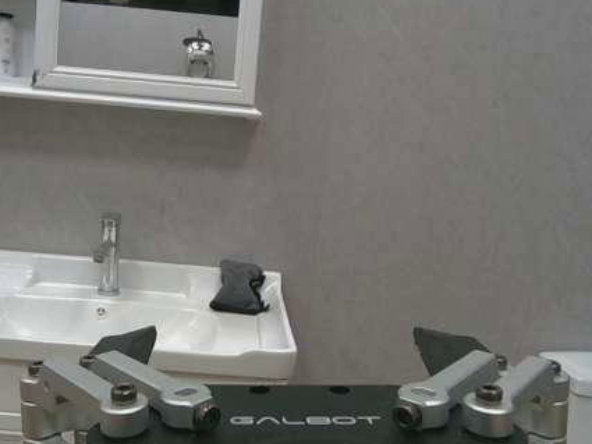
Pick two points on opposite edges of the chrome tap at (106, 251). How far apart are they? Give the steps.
Physical size: about 19.1 cm
Edge pixels: (105, 294), (107, 213)
Size in the image = sqrt((107 - 105)^2 + (294 - 213)^2) = 81 px
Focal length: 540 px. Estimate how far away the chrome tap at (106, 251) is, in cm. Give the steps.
Distance from the camera = focal length * physical size / size in the image = 540 * 19.1 / 81 = 127.3 cm
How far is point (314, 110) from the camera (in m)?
1.282
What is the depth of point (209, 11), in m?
1.170
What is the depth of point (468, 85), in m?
1.284
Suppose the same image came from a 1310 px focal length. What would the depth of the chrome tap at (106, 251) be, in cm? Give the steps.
Distance from the camera = focal length * physical size / size in the image = 1310 * 19.1 / 81 = 308.9 cm
